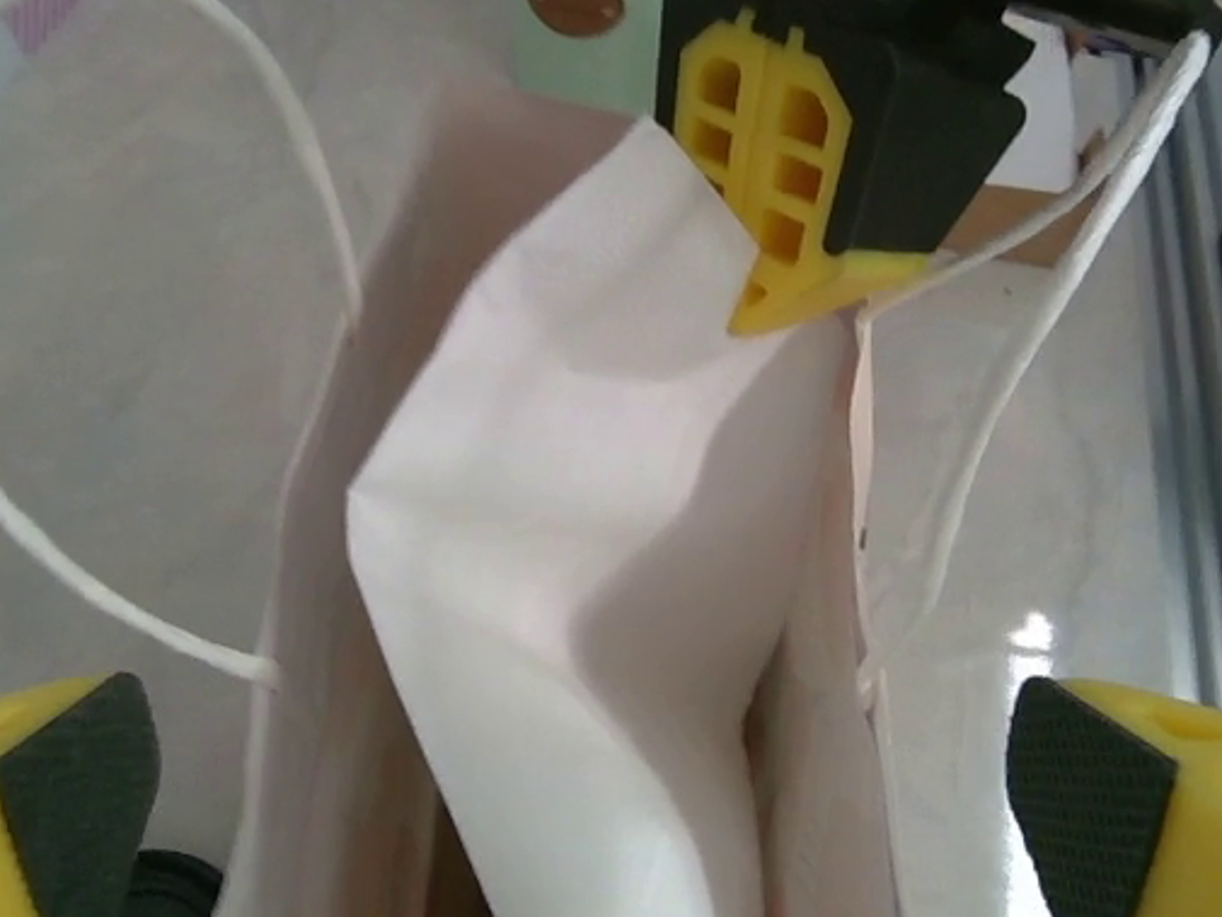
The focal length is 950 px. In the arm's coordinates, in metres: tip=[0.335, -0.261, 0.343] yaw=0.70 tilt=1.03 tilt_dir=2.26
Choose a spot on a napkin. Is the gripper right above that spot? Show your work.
Napkin: pixel (589, 562)
Where the gripper would land: (571, 852)
Offset right in the picture ≈ 0.004 m
Offset up in the picture ≈ 0.058 m
Picture right, in the arm's axes = (cos(yaw), sin(yaw)) = (cos(0.70), sin(0.70)) = (0.765, 0.644)
Picture up, in the arm's axes = (-sin(yaw), cos(yaw)) = (-0.644, 0.765)
Move = offset right × picture right + offset up × picture up = 0.004 × (0.765, 0.644) + 0.058 × (-0.644, 0.765) = (-0.034, 0.047) m
Goal = tip + move = (0.335, -0.261) + (-0.034, 0.047) = (0.301, -0.214) m
Length of the move = √((-0.034)² + 0.047²) = 0.058 m
Lined up (within 0.02 m)? 0.058 ≥ 0.02, so no
